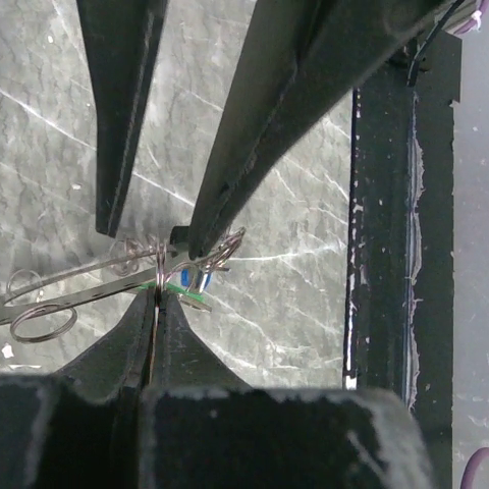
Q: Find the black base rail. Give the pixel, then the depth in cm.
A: (380, 224), 37.7 cm
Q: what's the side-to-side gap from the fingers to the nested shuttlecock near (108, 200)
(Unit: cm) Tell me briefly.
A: This image doesn't seem to have a nested shuttlecock in it.
